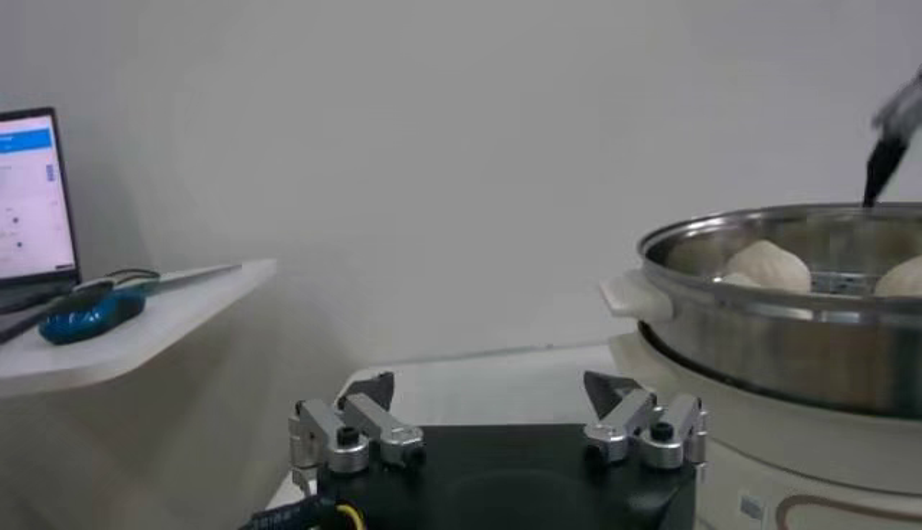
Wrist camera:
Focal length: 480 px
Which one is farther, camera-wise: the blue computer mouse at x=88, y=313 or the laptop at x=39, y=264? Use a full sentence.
Depth comparison of the blue computer mouse at x=88, y=313 and the laptop at x=39, y=264: the farther is the laptop.

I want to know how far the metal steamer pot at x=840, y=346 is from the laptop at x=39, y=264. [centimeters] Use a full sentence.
Between the metal steamer pot at x=840, y=346 and the laptop at x=39, y=264, the distance is 90.1 centimetres.

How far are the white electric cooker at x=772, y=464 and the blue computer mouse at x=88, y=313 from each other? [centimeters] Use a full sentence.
Measured point to point, the white electric cooker at x=772, y=464 and the blue computer mouse at x=88, y=313 are 56.4 centimetres apart.

